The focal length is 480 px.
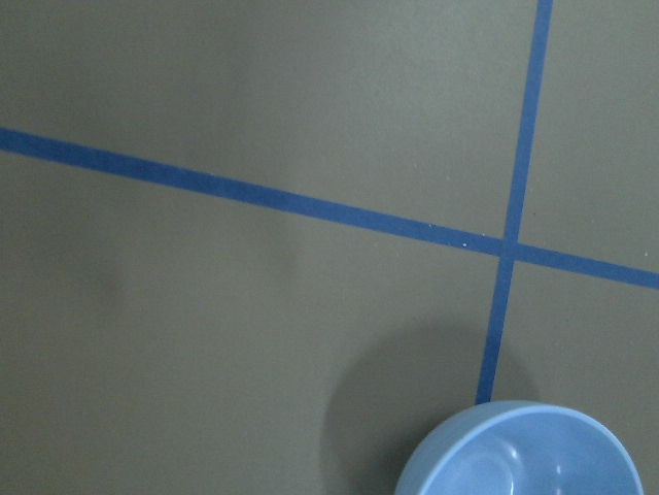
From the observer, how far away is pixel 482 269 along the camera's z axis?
0.901 feet

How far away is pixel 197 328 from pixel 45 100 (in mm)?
127

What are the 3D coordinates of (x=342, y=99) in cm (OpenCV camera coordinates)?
(0.7, -7.9, 25.2)

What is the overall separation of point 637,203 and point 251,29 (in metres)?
0.254

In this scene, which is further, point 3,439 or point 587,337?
point 587,337

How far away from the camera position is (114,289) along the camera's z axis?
0.228 m

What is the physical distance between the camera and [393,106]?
259mm

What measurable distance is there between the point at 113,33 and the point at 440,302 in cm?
21.5

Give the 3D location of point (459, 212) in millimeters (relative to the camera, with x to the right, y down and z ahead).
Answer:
(74, -21, 270)

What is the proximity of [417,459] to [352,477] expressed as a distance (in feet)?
0.140

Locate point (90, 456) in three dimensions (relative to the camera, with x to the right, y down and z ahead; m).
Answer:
(-0.114, 0.098, 0.227)

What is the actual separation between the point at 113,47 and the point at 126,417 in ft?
0.577

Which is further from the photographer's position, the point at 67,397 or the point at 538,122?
the point at 538,122

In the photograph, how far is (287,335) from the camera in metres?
0.248

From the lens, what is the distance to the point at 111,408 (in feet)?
0.750

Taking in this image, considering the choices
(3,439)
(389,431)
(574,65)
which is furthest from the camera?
(574,65)

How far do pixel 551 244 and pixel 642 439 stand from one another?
0.144m

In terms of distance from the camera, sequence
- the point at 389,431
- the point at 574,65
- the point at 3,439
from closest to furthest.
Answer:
the point at 3,439 < the point at 389,431 < the point at 574,65

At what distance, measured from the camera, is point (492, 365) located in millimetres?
278

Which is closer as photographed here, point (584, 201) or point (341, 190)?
point (341, 190)

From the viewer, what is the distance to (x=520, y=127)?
278 mm

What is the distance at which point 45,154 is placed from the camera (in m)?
0.219

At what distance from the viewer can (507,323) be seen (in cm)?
28.0
